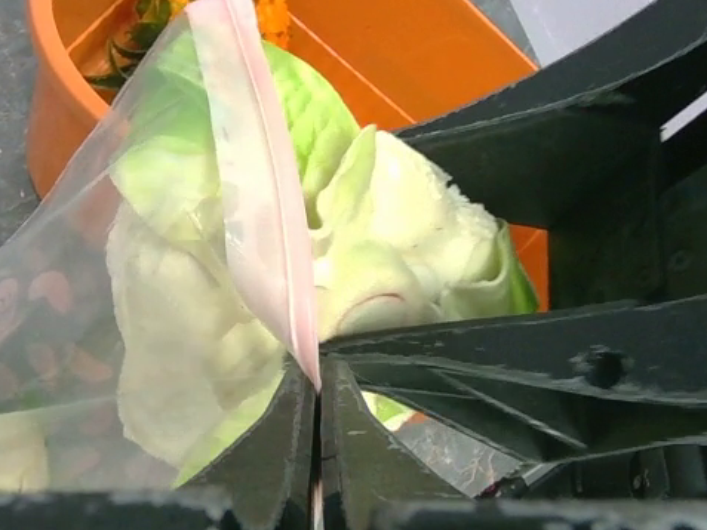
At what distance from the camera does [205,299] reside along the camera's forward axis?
0.491ft

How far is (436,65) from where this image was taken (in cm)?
51.3

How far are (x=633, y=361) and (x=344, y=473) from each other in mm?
68

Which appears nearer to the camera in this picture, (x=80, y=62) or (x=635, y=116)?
(x=635, y=116)

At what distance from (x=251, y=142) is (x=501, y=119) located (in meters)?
0.064

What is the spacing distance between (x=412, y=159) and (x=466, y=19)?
1.160 ft

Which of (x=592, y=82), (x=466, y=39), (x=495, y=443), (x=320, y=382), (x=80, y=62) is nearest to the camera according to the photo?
(x=320, y=382)

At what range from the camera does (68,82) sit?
26.9cm

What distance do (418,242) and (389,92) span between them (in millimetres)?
403

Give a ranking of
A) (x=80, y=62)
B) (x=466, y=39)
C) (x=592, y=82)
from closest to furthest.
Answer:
(x=592, y=82) → (x=80, y=62) → (x=466, y=39)

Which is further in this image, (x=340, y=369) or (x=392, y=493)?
(x=340, y=369)

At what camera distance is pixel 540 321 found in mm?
136

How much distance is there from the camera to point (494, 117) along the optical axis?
0.538 ft

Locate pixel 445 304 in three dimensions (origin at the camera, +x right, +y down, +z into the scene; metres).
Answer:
(0.024, 0.011, 0.169)

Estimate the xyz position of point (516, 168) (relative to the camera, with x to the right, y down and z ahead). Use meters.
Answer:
(0.044, -0.026, 0.177)

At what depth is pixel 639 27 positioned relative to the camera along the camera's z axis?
148 millimetres

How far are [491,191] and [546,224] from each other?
2.6 centimetres

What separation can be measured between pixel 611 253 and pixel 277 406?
0.344ft

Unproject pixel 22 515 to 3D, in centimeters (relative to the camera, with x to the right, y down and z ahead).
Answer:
(-1.7, 1.3, 3.2)

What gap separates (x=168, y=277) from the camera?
0.150 m

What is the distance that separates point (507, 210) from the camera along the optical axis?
0.645 feet

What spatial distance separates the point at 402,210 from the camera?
0.531 ft

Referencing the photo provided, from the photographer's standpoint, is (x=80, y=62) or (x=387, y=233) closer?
(x=387, y=233)
